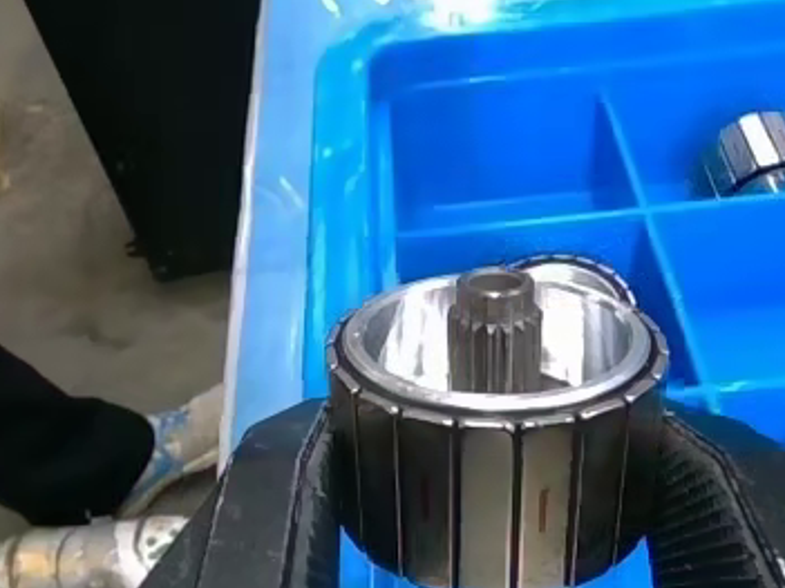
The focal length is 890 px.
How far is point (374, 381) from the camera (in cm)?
8.5
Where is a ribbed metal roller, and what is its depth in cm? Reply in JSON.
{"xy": [499, 403], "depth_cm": 8.1}
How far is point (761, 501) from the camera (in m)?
0.073
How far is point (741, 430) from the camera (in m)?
0.085
